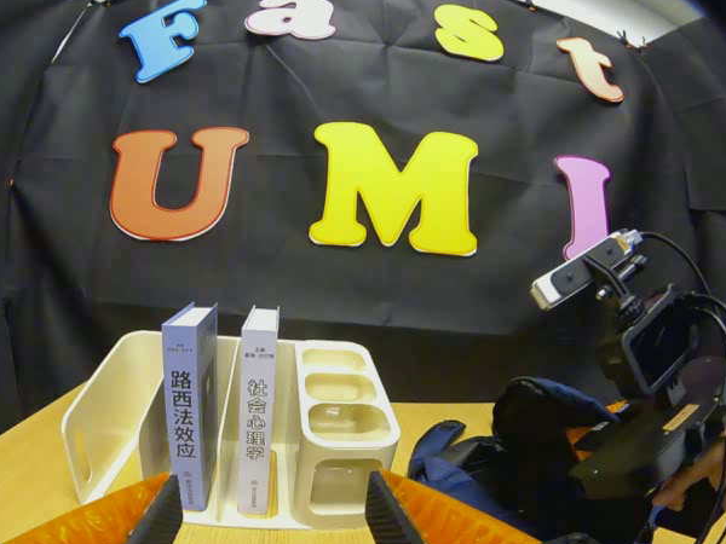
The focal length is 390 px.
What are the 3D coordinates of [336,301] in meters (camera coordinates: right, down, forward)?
(-0.052, 0.068, 0.770)

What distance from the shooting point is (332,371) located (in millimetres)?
467

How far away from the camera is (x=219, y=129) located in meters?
0.746

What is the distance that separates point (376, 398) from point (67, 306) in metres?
0.735

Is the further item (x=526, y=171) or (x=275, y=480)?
(x=526, y=171)

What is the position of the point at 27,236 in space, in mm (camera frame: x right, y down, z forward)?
(-765, -132, 639)

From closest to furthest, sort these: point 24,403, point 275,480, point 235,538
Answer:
point 235,538
point 275,480
point 24,403

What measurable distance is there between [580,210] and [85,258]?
1130 millimetres

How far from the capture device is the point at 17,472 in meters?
0.264

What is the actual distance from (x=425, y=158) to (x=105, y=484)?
33.98 inches

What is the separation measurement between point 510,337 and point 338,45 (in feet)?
2.849

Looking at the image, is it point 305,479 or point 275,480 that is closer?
point 305,479

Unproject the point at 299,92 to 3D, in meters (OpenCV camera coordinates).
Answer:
(-0.119, -0.466, 0.775)

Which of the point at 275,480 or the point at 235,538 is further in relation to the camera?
the point at 275,480

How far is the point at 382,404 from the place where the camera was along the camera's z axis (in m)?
0.393

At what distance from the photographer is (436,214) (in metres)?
0.801

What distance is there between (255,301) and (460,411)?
50.6cm

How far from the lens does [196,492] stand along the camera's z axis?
0.308m

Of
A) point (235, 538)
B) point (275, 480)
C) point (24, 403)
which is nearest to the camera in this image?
point (235, 538)

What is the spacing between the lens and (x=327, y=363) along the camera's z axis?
19.80 inches

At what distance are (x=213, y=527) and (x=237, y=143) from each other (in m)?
0.784

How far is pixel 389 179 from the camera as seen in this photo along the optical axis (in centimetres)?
79.2

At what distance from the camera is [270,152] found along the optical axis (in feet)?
2.507
